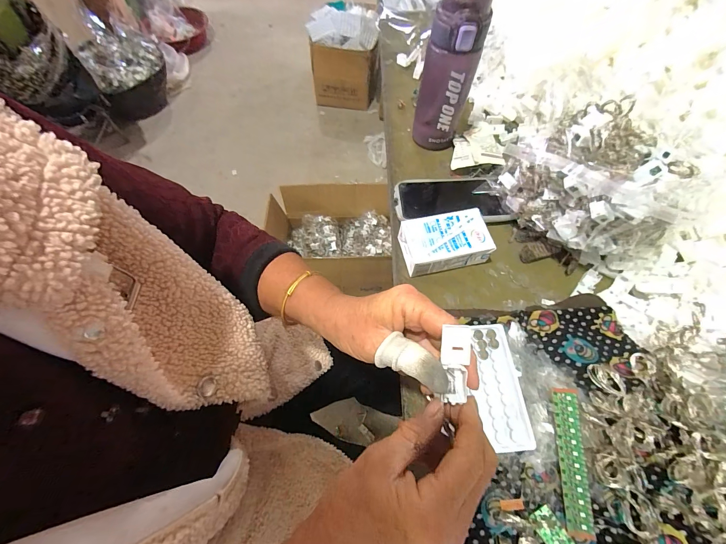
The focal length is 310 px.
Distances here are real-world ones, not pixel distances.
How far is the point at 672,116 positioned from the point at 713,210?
0.14 m

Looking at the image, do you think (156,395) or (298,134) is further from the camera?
(298,134)

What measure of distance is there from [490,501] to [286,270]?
0.30 m

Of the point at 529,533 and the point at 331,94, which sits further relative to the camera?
the point at 331,94

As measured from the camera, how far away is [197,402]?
243mm

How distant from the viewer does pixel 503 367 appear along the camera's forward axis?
0.35 metres

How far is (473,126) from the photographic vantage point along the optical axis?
53.2 centimetres

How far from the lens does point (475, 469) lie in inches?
7.18

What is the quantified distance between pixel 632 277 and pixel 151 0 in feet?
8.48

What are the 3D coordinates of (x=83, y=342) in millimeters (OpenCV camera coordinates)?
(-153, 38, 168)

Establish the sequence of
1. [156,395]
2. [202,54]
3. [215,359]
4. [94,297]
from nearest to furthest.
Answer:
[94,297] → [156,395] → [215,359] → [202,54]

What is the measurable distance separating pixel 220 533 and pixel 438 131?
590 millimetres

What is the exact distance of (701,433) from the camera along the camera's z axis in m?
0.27

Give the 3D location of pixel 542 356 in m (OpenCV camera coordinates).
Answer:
(0.208, 0.098, 0.357)

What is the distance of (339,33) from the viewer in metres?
1.42

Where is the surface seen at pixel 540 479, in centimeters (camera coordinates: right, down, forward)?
(17.8, 20.7, 30.7)

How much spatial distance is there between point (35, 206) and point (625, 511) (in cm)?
48.9

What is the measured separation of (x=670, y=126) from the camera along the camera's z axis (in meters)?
0.42

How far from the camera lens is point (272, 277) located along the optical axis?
30.2cm

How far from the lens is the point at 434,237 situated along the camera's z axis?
392 millimetres

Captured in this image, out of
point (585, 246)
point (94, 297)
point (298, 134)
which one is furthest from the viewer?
point (298, 134)

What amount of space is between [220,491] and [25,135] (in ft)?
0.79

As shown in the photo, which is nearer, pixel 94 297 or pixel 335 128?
pixel 94 297
